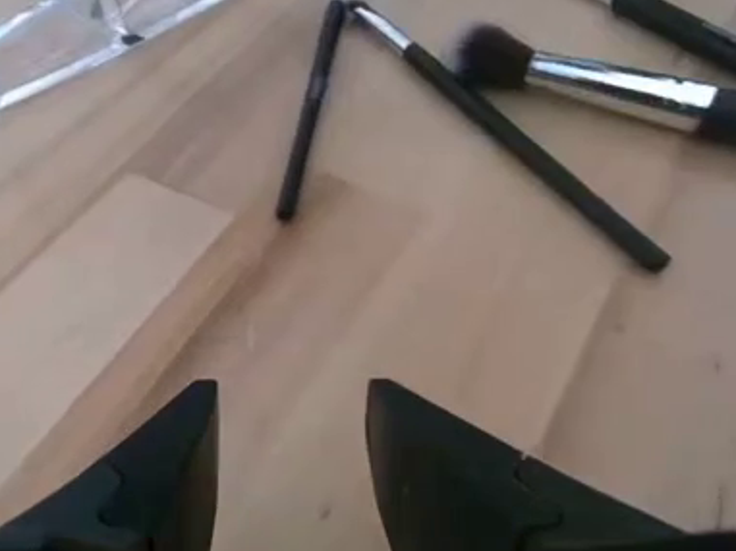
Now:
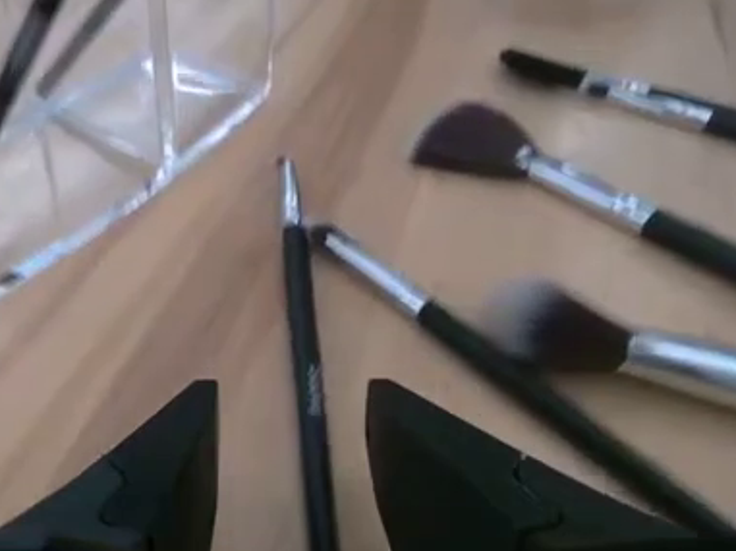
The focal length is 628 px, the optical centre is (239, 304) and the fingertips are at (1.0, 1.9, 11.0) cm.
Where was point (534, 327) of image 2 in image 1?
[462, 46]
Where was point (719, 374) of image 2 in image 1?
[595, 81]
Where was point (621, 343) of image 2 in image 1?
[524, 57]
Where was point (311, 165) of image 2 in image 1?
out of view
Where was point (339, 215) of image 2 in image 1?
out of view
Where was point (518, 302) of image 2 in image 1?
[458, 31]
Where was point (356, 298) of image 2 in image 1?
[367, 46]
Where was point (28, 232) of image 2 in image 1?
[154, 10]
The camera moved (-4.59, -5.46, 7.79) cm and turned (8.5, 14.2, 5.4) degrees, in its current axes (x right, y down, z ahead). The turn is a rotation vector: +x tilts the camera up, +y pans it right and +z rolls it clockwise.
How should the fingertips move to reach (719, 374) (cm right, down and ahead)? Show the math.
Match in image 1: (595, 81)
Lens distortion: small
Without the rotation = (595, 81) rotated by (-8.5, -14.2, -5.4) degrees = (387, 176)
Disparity in x = 387 - 719 = -332 px
Pixels from centre = 387 - 239 = 148 px
Depth = (focal length * move right - pixels from centre * move ahead) / disparity = (628 * (-4.59) - 148 * 7.79) / (-332) = (-2882.52 - 1152.92) / (-332) = -4035.44 / (-332) = 12.2 cm
Right of the camera ≈ 9.5 cm
Down from the camera ≈ 1.4 cm
Offset = (right, down, depth) - fingertips = (9.5, 1.4, 12.2) - (1.0, 1.9, 11.0) = (8.5, -0.5, 1.2) cm
Would the fingertips close on that exact spot? no
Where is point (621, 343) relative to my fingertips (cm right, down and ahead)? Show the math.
Match in image 1: (524, 57)
Lens distortion: small
Without the rotation = (524, 57) rotated by (-8.5, -14.2, -5.4) degrees = (327, 157)
Disparity in x = 327 - 621 = -294 px
Pixels from centre = 327 - 239 = 88 px
Depth = (focal length * move right - pixels from centre * move ahead) / disparity = (628 * (-4.59) - 88 * 7.79) / (-294) = (-2882.52 - 685.52) / (-294) = -3568.04 / (-294) = 12.1 cm
Right of the camera = (x - centre x) * depth / focal length = (621 - 239) * 12.1 / 628 = 7.4 cm
Down from the camera = (y - centre y) * depth / focal length = (343 - 304) * 12.1 / 628 = 0.8 cm
Offset = (right, down, depth) - fingertips = (7.4, 0.8, 12.1) - (1.0, 1.9, 11.0) = (6.4, -1.1, 1.1) cm
Would the fingertips close on that exact spot? no
